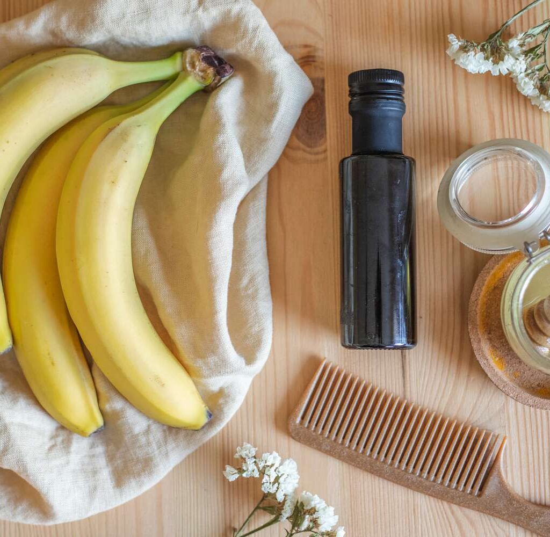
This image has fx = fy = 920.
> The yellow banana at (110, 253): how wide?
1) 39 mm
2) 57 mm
1)
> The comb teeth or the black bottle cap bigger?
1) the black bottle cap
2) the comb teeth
2)
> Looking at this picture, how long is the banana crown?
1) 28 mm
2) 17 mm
1)
